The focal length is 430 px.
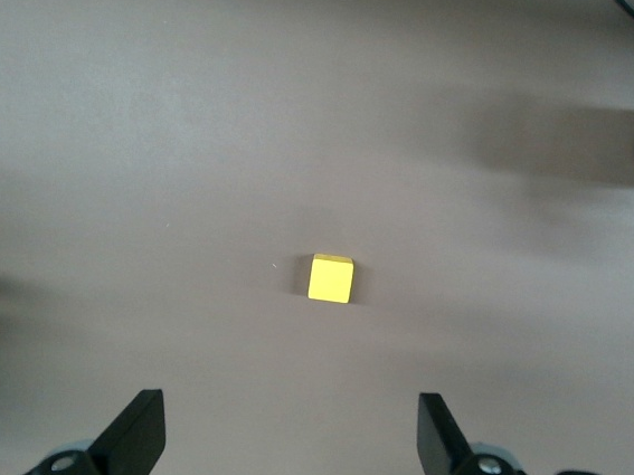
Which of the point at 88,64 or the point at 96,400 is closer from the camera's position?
the point at 88,64

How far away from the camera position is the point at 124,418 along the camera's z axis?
0.419ft

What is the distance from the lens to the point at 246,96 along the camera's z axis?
21.57 inches

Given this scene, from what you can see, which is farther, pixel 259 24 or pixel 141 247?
pixel 141 247

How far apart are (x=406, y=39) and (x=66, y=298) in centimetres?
55.9

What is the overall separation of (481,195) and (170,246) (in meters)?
0.410

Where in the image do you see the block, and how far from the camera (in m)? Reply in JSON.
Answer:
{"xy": [330, 278], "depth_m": 0.523}

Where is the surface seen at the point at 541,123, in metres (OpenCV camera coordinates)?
(0.283, -0.144, 0.539)

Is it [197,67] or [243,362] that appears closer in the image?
[197,67]

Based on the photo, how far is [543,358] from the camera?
57.3 cm

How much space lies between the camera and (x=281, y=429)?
59.7 cm

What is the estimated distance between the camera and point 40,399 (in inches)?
23.77

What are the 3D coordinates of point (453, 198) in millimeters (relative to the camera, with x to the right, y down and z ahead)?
(175, -50, 553)

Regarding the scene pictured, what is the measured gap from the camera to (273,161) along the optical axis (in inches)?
21.89

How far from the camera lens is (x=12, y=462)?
0.616m

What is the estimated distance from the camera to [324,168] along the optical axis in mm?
555

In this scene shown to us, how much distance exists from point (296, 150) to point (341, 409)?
0.356 metres

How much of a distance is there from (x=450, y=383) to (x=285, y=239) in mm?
297
